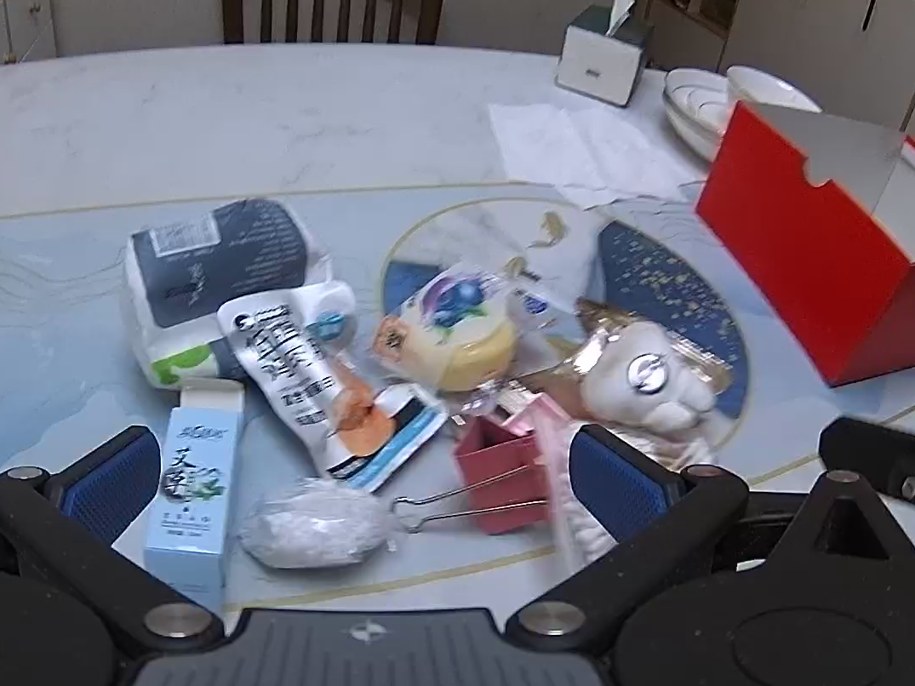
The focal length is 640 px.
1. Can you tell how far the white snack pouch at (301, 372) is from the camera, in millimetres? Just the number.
299
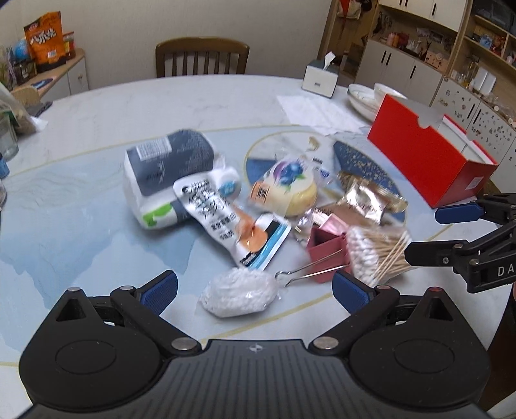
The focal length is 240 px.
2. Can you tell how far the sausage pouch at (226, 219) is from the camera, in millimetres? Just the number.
224
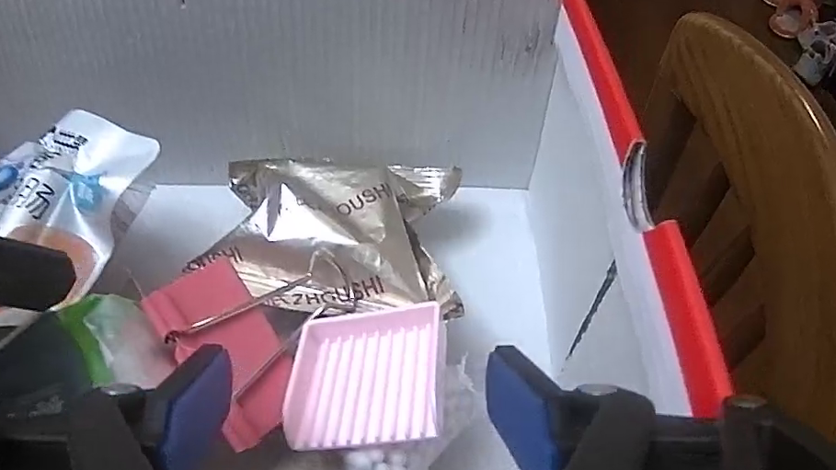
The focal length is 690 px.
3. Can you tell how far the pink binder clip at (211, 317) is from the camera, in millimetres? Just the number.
190
